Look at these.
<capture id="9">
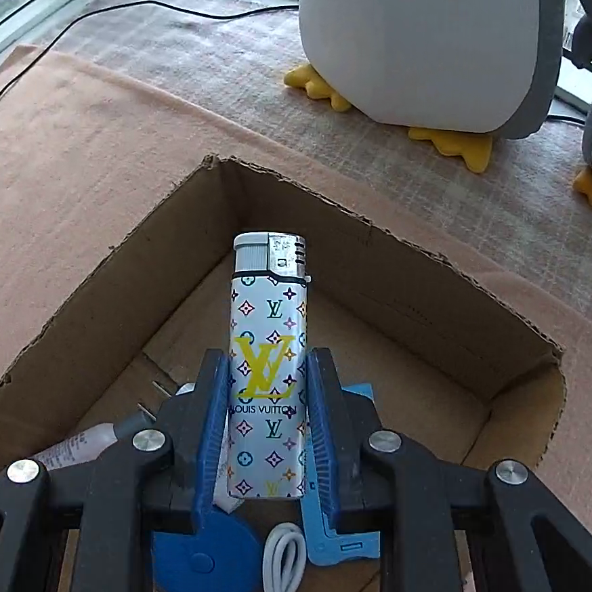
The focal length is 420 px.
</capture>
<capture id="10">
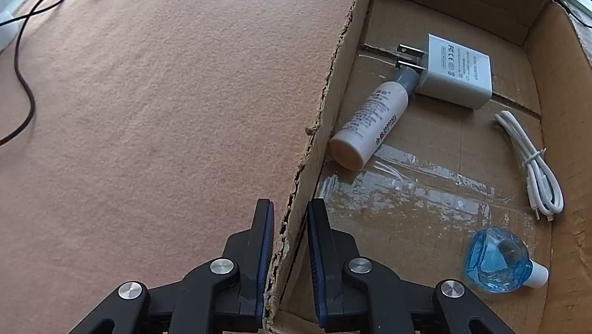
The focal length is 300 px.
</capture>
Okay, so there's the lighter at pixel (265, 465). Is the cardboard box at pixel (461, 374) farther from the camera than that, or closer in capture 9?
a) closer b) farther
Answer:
b
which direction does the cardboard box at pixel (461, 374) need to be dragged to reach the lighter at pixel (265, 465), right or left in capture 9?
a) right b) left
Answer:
b
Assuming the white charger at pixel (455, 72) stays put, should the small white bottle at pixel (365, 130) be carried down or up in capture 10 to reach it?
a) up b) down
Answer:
a
